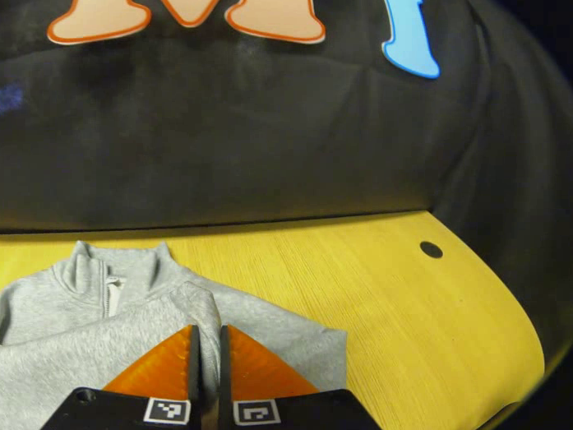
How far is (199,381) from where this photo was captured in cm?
8.4

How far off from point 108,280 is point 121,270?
0.027 m

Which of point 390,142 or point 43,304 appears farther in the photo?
point 390,142

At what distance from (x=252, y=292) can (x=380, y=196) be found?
0.349 meters

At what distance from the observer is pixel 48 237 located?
0.985 ft

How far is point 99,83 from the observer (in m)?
0.224

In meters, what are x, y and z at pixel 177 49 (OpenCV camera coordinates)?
(-0.113, -0.230, 0.238)

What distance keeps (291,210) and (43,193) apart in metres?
0.402

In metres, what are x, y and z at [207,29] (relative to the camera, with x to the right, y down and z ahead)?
(-0.074, -0.258, 0.234)

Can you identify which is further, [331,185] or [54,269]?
[331,185]

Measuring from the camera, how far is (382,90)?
0.377 meters

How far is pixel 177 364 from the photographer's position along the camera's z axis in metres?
0.089

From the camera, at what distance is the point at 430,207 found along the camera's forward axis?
627 mm

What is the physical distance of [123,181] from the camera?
1.010 ft

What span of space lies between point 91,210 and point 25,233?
16.2 centimetres

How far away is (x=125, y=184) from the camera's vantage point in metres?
0.311

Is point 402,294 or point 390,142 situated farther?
point 390,142

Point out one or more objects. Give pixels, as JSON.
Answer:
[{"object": "garment", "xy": [43, 348]}]
